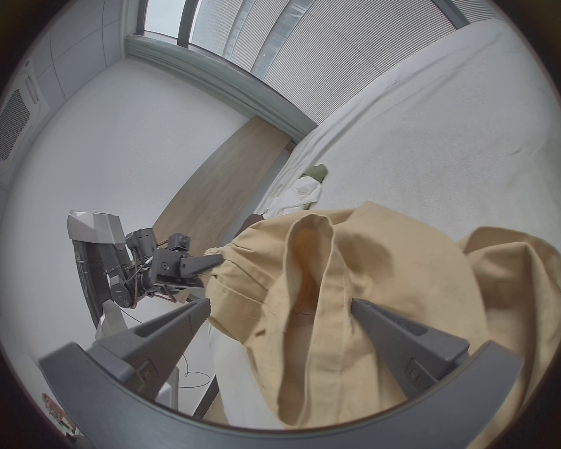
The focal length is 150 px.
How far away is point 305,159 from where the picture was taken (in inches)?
27.15

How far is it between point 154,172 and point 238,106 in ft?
2.998

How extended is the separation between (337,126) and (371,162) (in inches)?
18.28

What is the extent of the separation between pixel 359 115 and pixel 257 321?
0.624 meters

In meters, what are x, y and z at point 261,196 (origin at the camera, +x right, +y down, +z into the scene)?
(-0.131, -0.202, 1.073)

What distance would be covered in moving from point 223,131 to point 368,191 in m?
1.276

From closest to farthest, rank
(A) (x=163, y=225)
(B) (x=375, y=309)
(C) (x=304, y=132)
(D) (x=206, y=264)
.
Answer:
1. (B) (x=375, y=309)
2. (D) (x=206, y=264)
3. (A) (x=163, y=225)
4. (C) (x=304, y=132)

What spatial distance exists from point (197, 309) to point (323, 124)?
1.119 m

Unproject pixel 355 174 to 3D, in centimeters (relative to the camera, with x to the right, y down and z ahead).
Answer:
(15.2, -10.3, 27.8)

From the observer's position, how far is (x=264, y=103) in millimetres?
1005

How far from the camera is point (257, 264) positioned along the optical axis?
0.191 m

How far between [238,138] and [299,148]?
1.550ft

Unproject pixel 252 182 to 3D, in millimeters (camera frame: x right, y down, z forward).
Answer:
(-195, -297, 1028)

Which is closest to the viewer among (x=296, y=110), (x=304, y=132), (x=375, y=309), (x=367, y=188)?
(x=375, y=309)

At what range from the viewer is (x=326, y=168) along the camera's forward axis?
41.4cm

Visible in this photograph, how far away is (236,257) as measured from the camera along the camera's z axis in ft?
0.612

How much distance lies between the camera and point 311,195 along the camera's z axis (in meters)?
0.358

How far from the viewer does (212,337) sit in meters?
0.399

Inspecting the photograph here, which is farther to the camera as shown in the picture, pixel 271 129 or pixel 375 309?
pixel 271 129

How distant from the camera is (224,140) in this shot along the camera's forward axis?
42.32 inches

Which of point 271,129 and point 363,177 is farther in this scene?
point 271,129

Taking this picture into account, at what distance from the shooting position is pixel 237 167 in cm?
100.7

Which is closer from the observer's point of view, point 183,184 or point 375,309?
point 375,309
